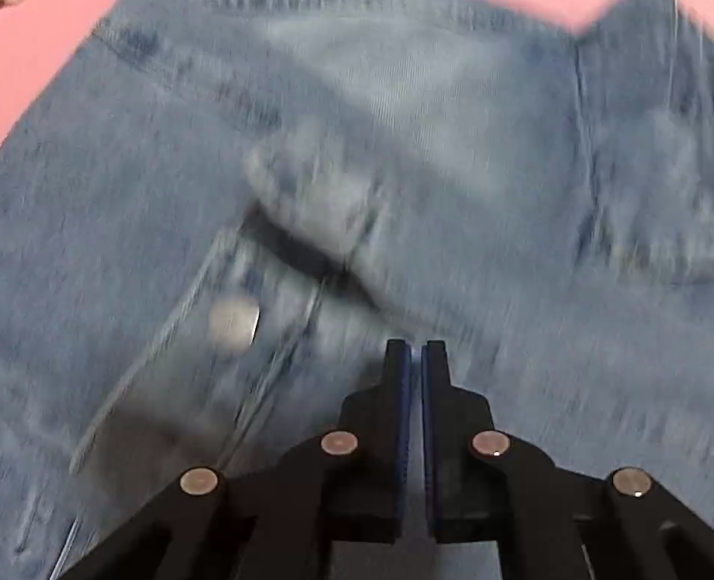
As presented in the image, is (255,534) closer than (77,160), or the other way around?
(255,534)

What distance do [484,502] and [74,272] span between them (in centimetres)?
17.4

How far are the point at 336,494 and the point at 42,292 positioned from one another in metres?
0.163

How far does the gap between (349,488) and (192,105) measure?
7.02 inches

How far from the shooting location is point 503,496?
0.071 meters

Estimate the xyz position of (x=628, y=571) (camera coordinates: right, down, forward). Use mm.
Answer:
(39, 45, 51)

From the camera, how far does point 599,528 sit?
64 millimetres

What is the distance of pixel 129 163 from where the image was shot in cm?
17.9

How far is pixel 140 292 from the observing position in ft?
0.528

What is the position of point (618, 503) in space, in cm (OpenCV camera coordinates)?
(4.2, 3.7, 6.1)

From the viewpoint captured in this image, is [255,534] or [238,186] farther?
[238,186]

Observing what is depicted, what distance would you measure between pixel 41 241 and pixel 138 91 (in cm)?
8.6

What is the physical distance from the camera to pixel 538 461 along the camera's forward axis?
73mm

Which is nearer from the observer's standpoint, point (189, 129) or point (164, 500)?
point (164, 500)

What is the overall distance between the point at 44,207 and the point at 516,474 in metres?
0.214

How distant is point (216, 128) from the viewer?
183 mm

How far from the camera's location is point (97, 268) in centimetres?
16.5

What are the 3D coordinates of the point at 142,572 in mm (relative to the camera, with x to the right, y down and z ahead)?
(-36, 46, 58)

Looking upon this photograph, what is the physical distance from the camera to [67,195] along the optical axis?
17.7 cm

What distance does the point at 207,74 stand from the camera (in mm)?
190

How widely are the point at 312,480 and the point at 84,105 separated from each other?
21.7 centimetres
